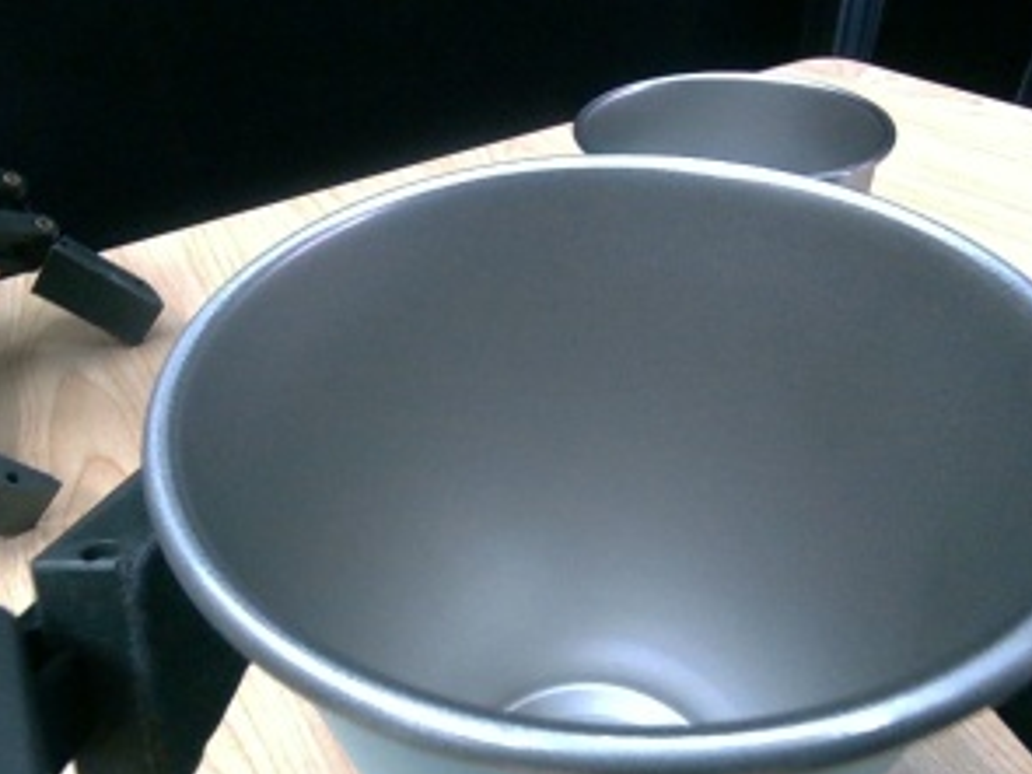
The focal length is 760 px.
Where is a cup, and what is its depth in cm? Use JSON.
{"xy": [739, 117], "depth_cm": 22.1}
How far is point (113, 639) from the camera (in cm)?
6.3
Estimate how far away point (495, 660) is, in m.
0.137
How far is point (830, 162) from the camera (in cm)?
20.8
